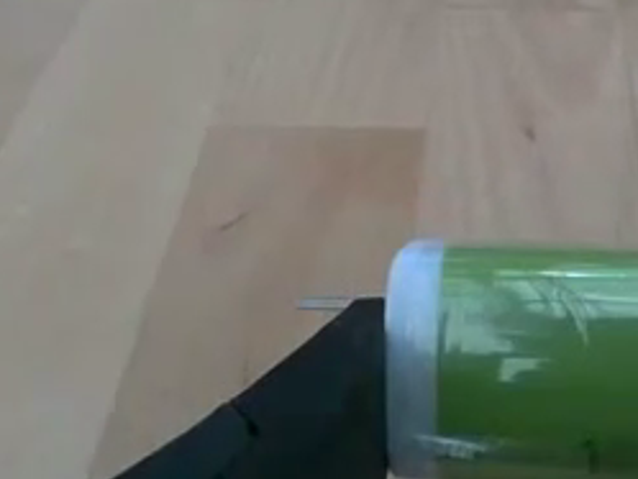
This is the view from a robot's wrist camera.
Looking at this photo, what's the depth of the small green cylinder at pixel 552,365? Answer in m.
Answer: 0.08 metres
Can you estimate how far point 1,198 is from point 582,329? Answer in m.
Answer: 0.14 metres
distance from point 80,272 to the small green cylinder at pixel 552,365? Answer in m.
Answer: 0.11 metres
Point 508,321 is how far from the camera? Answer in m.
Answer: 0.09 metres
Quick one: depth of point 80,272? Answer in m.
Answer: 0.17 metres
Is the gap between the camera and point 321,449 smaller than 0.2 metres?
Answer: yes
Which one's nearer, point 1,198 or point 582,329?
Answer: point 582,329
